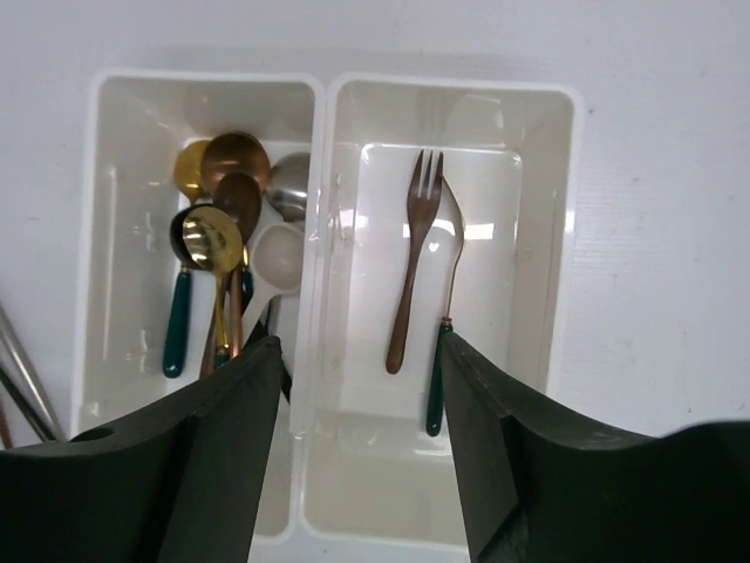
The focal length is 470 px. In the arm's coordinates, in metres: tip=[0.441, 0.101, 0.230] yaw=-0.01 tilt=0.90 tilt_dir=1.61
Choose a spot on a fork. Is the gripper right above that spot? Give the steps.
Fork: pixel (423, 199)
Spot straight below the gripper: (386, 317)
Gap right in the image ≈ 0.028 m
Gap up in the image ≈ 0.086 m
Image right, in the arm's axes = (cos(yaw), sin(yaw)) = (cos(-0.01), sin(-0.01)) = (1.000, -0.010)
Image up, in the arm's axes = (-sin(yaw), cos(yaw)) = (0.010, 1.000)
Move = gap right × image right + gap up × image up = 0.028 × (1.000, -0.010) + 0.086 × (0.010, 1.000) = (0.029, 0.086) m
Target = tip + move = (0.441, 0.101) + (0.029, 0.086) = (0.470, 0.187) m
Distance to move = √(0.029² + 0.086²) = 0.091 m
Lined up (within 0.02 m)? 0.091 ≥ 0.02, so no
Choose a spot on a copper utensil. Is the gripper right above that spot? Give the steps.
Copper utensil: pixel (232, 151)
Spot straight below the gripper: (386, 317)
Gap right in the image ≈ -0.106 m
Gap up in the image ≈ 0.118 m
Image right, in the arm's axes = (cos(yaw), sin(yaw)) = (cos(-0.01), sin(-0.01)) = (1.000, -0.010)
Image up, in the arm's axes = (-sin(yaw), cos(yaw)) = (0.010, 1.000)
Move = gap right × image right + gap up × image up = -0.106 × (1.000, -0.010) + 0.118 × (0.010, 1.000) = (-0.105, 0.119) m
Target = tip + move = (0.441, 0.101) + (-0.105, 0.119) = (0.336, 0.220) m
Distance to move = √((-0.105)² + 0.119²) = 0.159 m
Lined up (within 0.02 m)? 0.159 ≥ 0.02, so no
